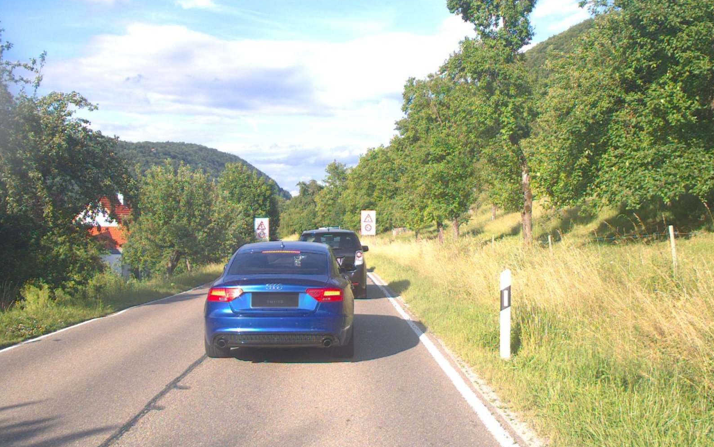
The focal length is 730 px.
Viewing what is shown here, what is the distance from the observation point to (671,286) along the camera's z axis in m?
9.66

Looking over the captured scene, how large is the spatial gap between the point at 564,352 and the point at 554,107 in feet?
37.6

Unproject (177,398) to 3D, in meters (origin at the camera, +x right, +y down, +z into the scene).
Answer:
(-1.66, 1.54, 6.71)

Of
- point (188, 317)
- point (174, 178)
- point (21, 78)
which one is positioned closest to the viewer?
point (188, 317)

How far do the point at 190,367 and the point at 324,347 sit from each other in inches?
61.3

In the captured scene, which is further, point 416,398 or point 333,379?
point 333,379

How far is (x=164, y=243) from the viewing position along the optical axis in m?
40.8

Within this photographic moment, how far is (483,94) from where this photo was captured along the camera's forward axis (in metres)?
22.2

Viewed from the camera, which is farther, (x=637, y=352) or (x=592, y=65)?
(x=592, y=65)

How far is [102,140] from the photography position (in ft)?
70.7

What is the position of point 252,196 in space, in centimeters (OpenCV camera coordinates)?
(-1015, -247, 7022)

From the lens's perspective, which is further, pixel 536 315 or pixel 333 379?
pixel 536 315

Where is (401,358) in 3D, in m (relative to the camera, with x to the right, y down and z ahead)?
(0.55, 1.59, 9.00)

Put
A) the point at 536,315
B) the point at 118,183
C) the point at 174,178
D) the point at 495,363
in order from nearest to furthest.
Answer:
the point at 495,363
the point at 536,315
the point at 118,183
the point at 174,178

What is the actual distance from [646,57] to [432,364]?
10.9 metres

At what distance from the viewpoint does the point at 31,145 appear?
61.7ft

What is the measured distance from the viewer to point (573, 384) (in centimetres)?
664

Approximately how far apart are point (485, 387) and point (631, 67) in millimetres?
13188

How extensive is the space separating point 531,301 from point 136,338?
5985 mm

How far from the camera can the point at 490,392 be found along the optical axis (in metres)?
7.22

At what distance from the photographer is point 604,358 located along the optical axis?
706 centimetres

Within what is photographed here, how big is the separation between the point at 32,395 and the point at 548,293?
706cm

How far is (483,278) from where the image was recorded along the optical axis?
16.1 m
